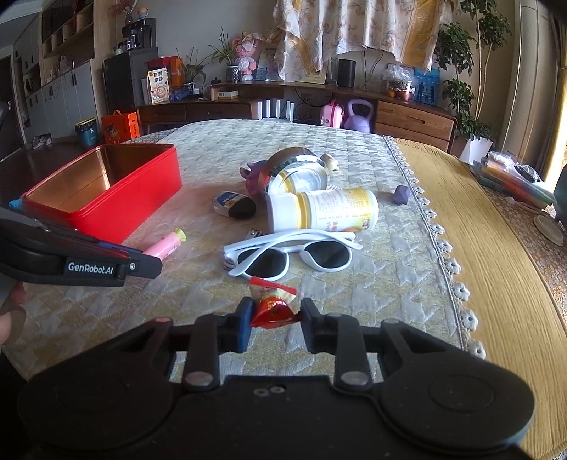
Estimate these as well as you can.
Which is closer: the sunglasses at (326, 255), the red candy at (271, 306)?
=> red candy
Which is closer: the surface at (66, 161), the surface at (351, 119)?
=> surface at (351, 119)
Which is closer: the surface at (356, 245), the surface at (414, 81)?
=> surface at (356, 245)
Which is closer: the surface at (470, 147), the surface at (368, 59)?
=> surface at (470, 147)
Depth estimate for the surface at (103, 185), please. Use metres. Digits only.
=> 0.38
What is the distance between the red candy at (271, 306) and the sunglasses at (326, 255), measured point to point? Use metres. Digits only.
=> 0.12
Can you measure the surface at (351, 119) to the surface at (356, 245)? Use metres. Digits only.
=> 1.55
what's the real distance the surface at (66, 161) to the surface at (368, 59)
Use metres. Digits only.
=> 2.85
